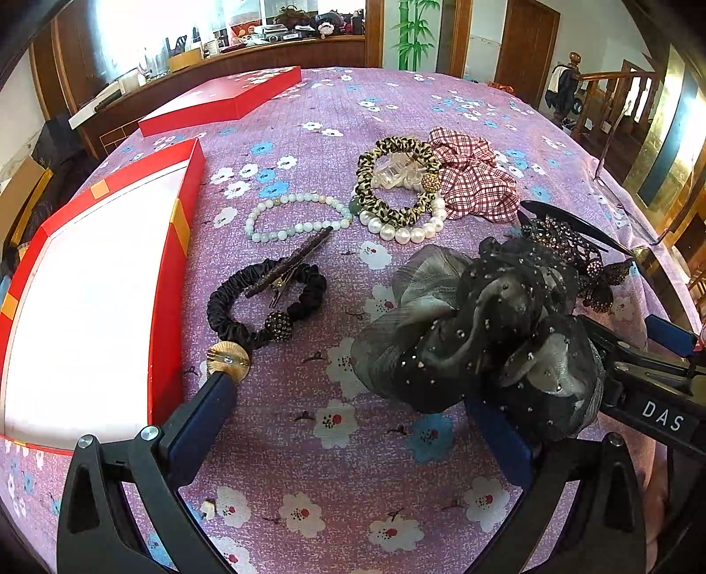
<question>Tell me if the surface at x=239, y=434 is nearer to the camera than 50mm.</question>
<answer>no</answer>
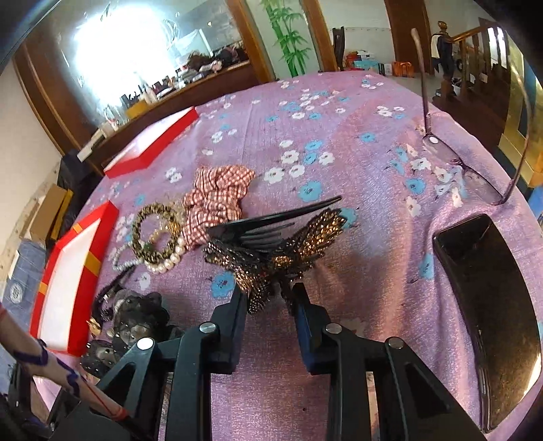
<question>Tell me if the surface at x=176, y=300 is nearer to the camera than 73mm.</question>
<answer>no</answer>
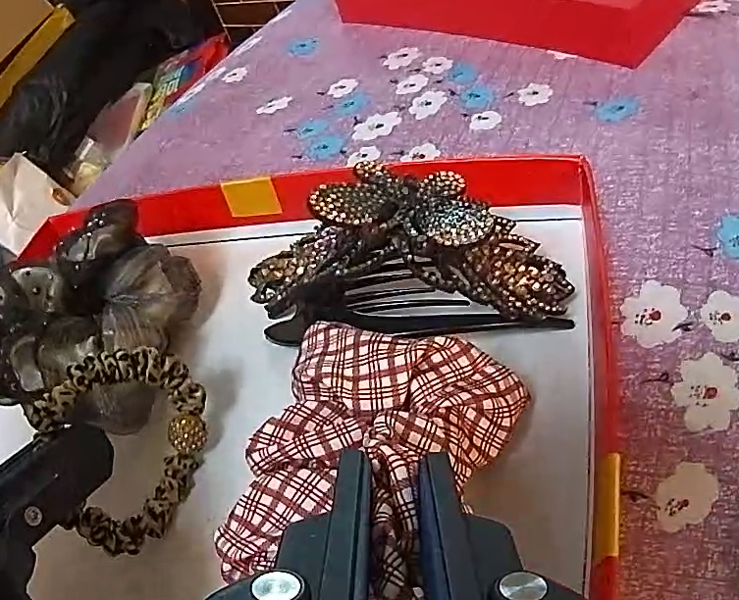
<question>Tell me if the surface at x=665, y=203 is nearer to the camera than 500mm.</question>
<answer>yes</answer>
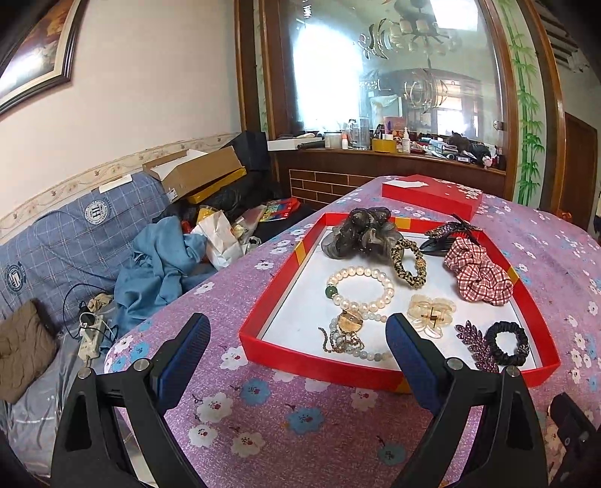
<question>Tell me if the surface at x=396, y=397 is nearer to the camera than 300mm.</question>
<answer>yes</answer>
